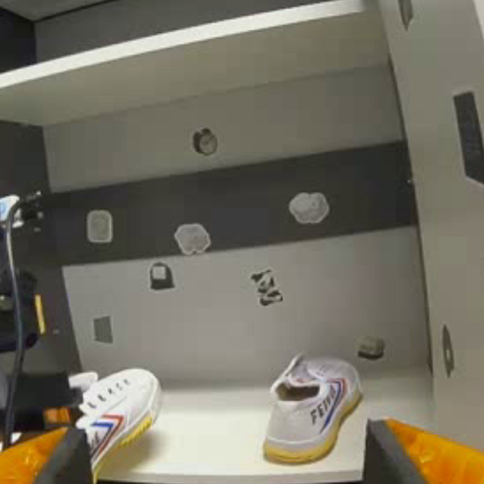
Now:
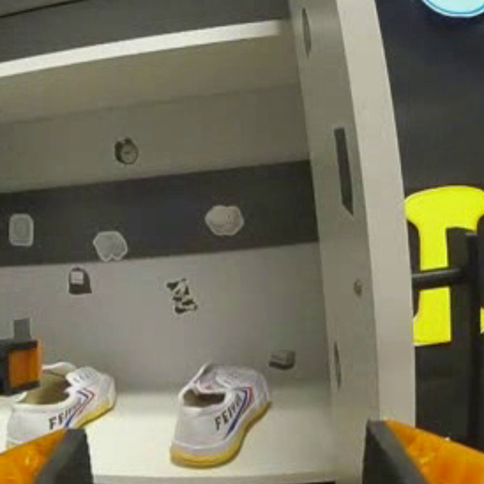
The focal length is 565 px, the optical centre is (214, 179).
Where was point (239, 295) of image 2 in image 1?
[326, 285]
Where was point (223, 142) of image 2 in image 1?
[305, 128]
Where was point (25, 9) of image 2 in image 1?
[93, 3]
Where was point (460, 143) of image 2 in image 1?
out of view
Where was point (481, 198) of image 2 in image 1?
out of view
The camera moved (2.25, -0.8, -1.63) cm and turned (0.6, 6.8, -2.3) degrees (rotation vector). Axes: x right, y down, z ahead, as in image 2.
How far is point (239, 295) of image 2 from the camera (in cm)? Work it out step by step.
Same point in image 1: (326, 285)
Lens distortion: too large to triangulate
Depth by eye ≈ 74.1 cm
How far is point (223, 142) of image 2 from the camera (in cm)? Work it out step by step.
Same point in image 1: (305, 128)
Lens distortion: too large to triangulate
Depth by eye ≈ 76.2 cm
